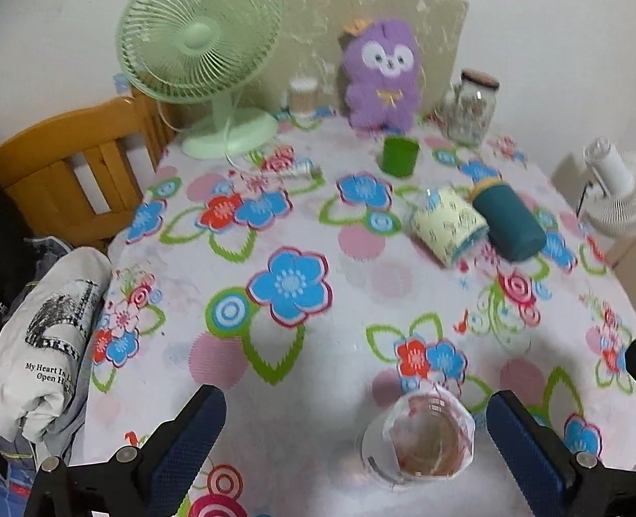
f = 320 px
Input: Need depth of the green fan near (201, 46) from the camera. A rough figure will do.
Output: The distance from the camera to the green fan near (201, 46) is 30 cm.
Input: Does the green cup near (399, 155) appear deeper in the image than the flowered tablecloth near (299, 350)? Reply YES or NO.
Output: YES.
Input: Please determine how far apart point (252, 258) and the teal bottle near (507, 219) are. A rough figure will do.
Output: Between point (252, 258) and the teal bottle near (507, 219), the distance is 30 cm.
